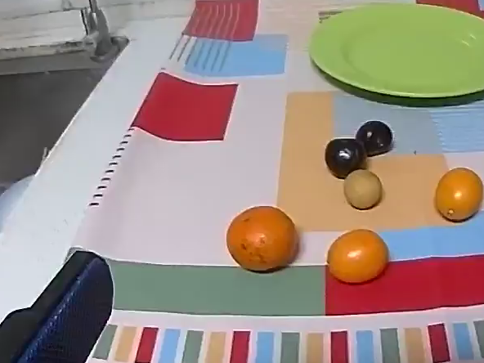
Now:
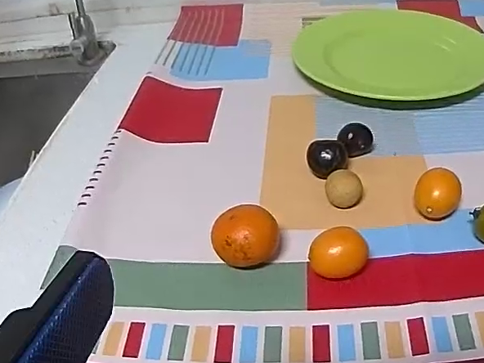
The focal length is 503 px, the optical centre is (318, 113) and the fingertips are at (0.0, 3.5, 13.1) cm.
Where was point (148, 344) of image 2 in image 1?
[161, 350]
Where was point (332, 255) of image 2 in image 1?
[351, 259]
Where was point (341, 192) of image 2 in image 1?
[360, 193]
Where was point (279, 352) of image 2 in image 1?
[296, 359]
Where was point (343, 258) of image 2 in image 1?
[363, 262]
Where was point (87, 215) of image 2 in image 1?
[99, 216]
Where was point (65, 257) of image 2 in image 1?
[69, 257]
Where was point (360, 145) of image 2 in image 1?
[379, 144]
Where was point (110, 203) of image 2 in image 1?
[123, 203]
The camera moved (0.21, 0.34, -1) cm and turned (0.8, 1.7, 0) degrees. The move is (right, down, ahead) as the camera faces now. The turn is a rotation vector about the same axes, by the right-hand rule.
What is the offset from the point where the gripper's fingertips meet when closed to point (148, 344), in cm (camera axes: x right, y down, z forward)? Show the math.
In image 1: (161, 350)
Lens distortion: noticeable, but triangulation still works here
Corrected for the turn = (161, 350) rotated by (-0.8, -1.7, 0) degrees = (143, 361)
Parallax in y = 361 - 344 = 17 px
Pixels from centre = 361 - 113 = 248 px
Depth = (focal length · move down - pixels from centre · move ahead) / parallax = (503 · 0.34 - 248 · (-1)) / 17 = (171.02 - (-248)) / 17 = 419.02 / 17 = 24.6 cm
Right of the camera ≈ -9.4 cm
Down from the camera ≈ 12.8 cm
From the fingertips = (right, down, depth) - fingertips = (-9.4, 12.8, 24.6) - (0.0, 3.5, 13.1) = (-9.4, 9.3, 11.5) cm
Between the fingers? no
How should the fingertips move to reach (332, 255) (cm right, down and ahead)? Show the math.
In image 1: (351, 259)
Lens distortion: small
Corrected for the turn = (351, 259) rotated by (-0.8, -1.7, 0) degrees = (336, 266)
Parallax in y = 266 - 255 = 11 px
Pixels from centre = 266 - 113 = 153 px
Depth = (focal length · move down - pixels from centre · move ahead) / parallax = (503 · 0.34 - 153 · (-1)) / 11 = (171.02 - (-153)) / 11 = 324.02 / 11 = 29.5 cm
Right of the camera ≈ 0.8 cm
Down from the camera ≈ 8.6 cm
From the fingertips = (right, down, depth) - fingertips = (0.8, 8.6, 29.5) - (0.0, 3.5, 13.1) = (0.8, 5.1, 16.4) cm
Between the fingers? no
